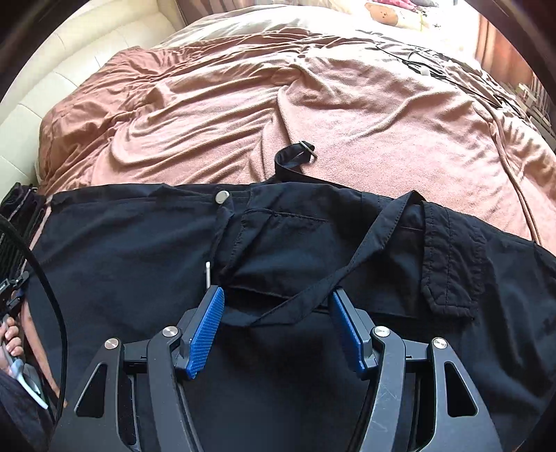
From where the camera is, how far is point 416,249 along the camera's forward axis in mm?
114

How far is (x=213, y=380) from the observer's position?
109 mm

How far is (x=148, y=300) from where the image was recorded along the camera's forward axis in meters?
0.14

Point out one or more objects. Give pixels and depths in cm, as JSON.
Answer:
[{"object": "black pants", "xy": [146, 250], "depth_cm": 15.5}, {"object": "brown blanket", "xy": [226, 115], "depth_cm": 25.4}, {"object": "loose strap", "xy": [365, 250], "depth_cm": 11.2}]

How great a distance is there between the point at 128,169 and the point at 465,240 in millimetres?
369

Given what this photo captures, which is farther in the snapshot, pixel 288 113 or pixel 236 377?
pixel 288 113

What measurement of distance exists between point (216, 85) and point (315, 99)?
0.18 meters

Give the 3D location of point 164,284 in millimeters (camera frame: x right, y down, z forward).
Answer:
(-81, 33, 142)

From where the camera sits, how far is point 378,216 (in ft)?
0.39

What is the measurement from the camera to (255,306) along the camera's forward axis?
12.7cm

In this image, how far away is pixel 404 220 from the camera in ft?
0.39

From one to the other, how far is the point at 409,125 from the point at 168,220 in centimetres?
26.7

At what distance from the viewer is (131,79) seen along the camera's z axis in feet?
1.31

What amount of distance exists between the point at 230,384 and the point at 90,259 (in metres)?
0.18

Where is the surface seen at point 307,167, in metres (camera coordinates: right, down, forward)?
(0.026, -0.061, 0.182)

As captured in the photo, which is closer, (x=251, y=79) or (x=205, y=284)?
(x=205, y=284)

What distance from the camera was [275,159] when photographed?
0.17 metres

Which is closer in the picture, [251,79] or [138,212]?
[138,212]
